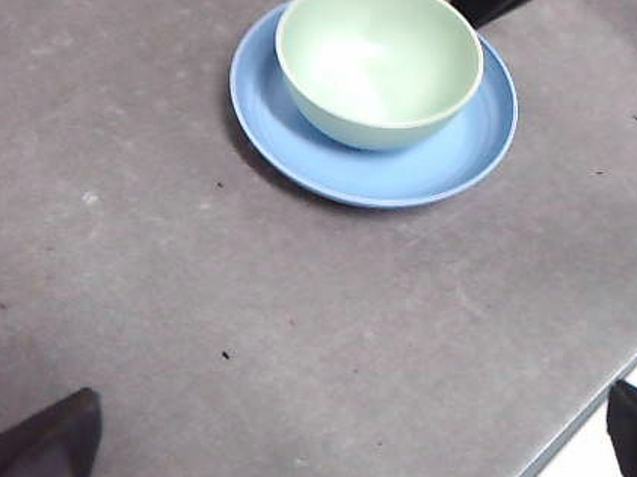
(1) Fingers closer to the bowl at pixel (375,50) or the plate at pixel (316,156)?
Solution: The plate
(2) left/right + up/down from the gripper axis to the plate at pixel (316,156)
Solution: 0.029 m to the left / 0.040 m down
